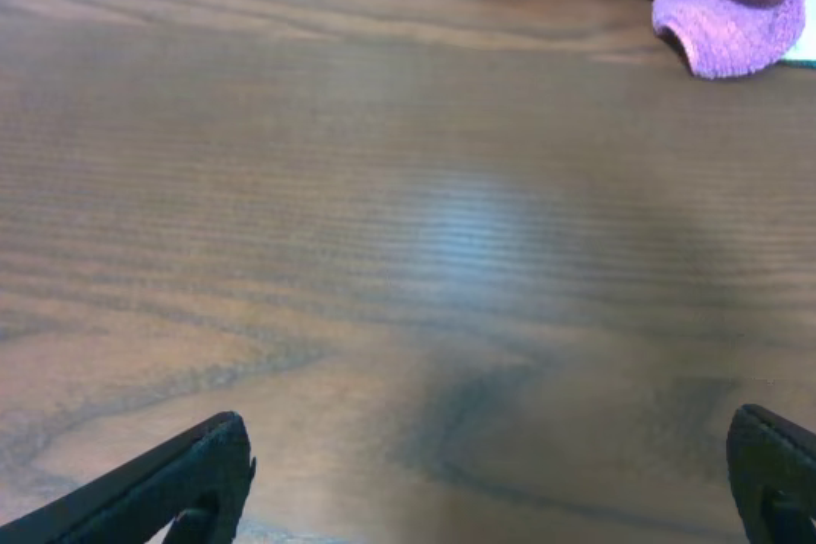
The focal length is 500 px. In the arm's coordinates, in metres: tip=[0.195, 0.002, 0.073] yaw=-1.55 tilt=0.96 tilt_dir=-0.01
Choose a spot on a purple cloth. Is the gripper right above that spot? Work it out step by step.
Purple cloth: pixel (734, 31)
Going straight down, the gripper lands at: (465, 496)
Gap right in the image ~ 0.138 m
Gap up in the image ~ 0.225 m
Image right, in the arm's axes = (cos(yaw), sin(yaw)) = (cos(-1.55), sin(-1.55)) = (0.021, -1.000)
Image up, in the arm's axes = (-sin(yaw), cos(yaw)) = (1.000, 0.021)
Move = gap right * image right + gap up * image up = 0.138 * (0.021, -1.000) + 0.225 * (1.000, 0.021) = (0.228, -0.133) m
Target = tip + move = (0.195, 0.002) + (0.228, -0.133) = (0.423, -0.131) m
Length of the move = sqrt(0.228**2 + (-0.133)**2) = 0.264 m
Lined up (within 0.02 m)? 0.264 >= 0.02, so no
